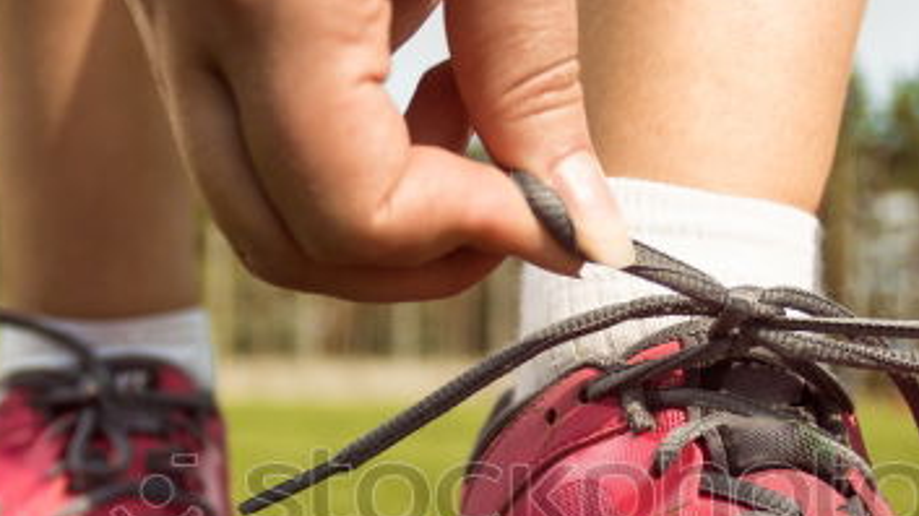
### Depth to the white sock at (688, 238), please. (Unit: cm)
43.3 cm

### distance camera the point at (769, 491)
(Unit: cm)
40.2 cm

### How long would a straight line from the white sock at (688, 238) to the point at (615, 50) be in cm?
5.4 cm

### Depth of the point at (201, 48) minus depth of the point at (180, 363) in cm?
-35.2 cm

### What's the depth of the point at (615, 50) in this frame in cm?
44.3 cm

